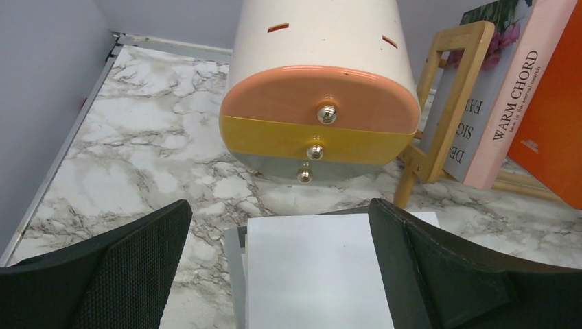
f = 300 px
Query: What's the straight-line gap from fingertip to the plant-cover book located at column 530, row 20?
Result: 339 mm in a straight line.
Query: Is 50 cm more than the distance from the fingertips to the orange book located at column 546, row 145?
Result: yep
